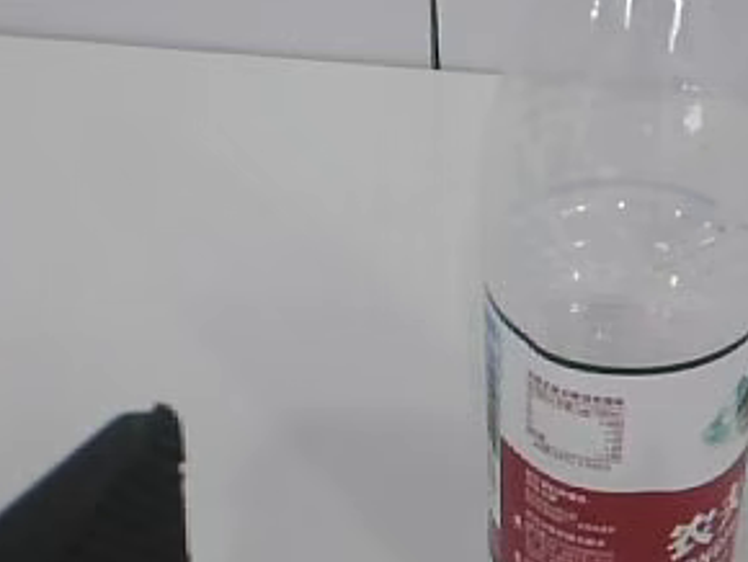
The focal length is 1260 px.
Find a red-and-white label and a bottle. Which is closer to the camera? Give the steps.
Red-and-white label: at (620, 465), depth ≈ 26.5 cm
Bottle: at (638, 122), depth ≈ 23.1 cm
Compare the depths: 23.1 < 26.5
Closer: bottle
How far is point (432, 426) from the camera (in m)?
0.41
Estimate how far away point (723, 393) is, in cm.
25.9
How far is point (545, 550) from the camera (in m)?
0.29
